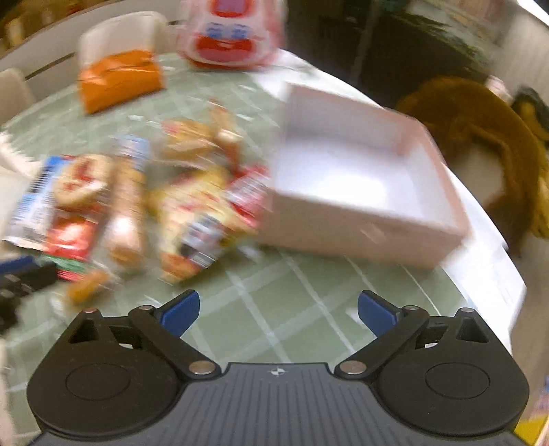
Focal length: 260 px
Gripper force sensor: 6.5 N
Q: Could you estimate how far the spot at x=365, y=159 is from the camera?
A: It's about 33.4 cm away.
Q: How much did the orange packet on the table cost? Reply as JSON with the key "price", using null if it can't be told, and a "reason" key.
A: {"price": null, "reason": "The photo can't show what the packet cost."}
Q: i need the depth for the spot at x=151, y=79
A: About 34.2 cm from the camera.
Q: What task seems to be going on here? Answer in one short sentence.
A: A robot seems to be sorting or packing snack packets on a table.
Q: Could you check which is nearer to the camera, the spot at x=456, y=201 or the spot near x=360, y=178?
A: The spot at x=456, y=201 is in front.
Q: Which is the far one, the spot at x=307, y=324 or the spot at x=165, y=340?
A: the spot at x=307, y=324
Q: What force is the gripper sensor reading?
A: It reads 6.5 N.
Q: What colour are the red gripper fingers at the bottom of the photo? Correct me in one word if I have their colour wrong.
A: Black
